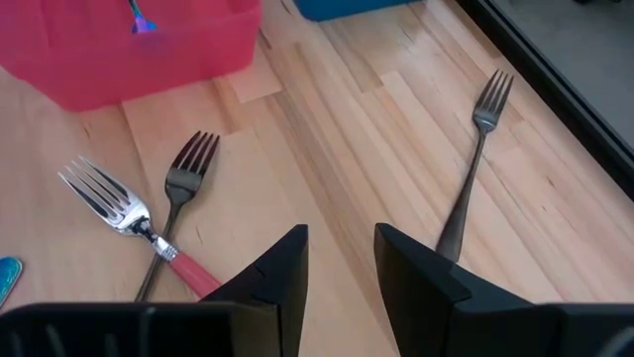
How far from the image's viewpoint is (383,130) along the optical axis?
11.63 inches

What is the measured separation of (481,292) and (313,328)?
181 millimetres

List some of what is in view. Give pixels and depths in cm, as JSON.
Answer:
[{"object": "dark fork", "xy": [182, 187], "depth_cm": 23.6}, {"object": "red-handled fork", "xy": [139, 233], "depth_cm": 22.9}]

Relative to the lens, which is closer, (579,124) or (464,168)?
(464,168)

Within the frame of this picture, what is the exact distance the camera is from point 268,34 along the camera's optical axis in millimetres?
325

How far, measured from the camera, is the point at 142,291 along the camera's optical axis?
0.702 ft

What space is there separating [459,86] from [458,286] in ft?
1.03

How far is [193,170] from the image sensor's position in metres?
0.24

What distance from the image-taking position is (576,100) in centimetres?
32.1

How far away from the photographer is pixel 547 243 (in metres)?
0.27

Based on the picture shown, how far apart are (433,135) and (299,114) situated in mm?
127

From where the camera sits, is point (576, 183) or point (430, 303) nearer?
point (430, 303)

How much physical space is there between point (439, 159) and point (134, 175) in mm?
258

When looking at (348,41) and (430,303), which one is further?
(348,41)

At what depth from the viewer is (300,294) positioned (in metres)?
0.08

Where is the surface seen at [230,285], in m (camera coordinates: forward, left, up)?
(0.064, 0.017, -0.021)

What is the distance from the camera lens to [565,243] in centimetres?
27.4

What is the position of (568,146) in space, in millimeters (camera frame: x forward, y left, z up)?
(318, -255, 34)
